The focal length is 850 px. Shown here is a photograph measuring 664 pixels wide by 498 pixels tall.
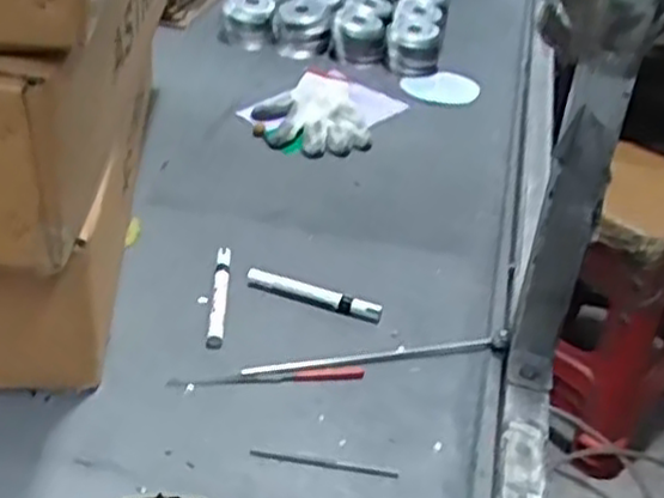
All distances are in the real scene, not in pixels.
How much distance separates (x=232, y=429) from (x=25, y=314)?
0.194 metres

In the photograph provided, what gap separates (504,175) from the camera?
1.035m

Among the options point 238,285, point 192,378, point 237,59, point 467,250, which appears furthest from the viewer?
point 237,59

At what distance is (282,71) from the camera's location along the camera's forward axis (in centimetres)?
126.8

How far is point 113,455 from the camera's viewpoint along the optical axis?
2.227 ft

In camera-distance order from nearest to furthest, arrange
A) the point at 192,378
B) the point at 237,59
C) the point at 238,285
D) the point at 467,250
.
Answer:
1. the point at 192,378
2. the point at 238,285
3. the point at 467,250
4. the point at 237,59

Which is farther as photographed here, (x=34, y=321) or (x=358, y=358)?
(x=358, y=358)

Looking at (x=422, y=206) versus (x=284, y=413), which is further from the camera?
(x=422, y=206)

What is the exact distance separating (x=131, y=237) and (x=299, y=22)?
542 millimetres

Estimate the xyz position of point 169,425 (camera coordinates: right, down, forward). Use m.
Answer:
(-0.137, 0.148, 0.707)

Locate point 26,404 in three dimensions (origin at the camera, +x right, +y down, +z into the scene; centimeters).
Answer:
(-26.0, 13.2, 71.2)

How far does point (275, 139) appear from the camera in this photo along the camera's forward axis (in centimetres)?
110.4

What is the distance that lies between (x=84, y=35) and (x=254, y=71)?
76.4cm

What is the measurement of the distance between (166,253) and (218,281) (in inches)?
3.13

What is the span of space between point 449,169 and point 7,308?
1.868ft

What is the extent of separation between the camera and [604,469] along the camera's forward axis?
5.730 feet

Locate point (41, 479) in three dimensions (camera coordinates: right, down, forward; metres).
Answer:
(-0.229, 0.182, 0.660)

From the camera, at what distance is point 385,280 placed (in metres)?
0.880

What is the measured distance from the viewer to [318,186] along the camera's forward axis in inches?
40.51

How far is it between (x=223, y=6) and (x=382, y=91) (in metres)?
0.286

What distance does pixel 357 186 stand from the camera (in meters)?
1.016

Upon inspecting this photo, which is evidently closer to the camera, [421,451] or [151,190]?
[421,451]

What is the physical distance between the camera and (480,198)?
3.317ft
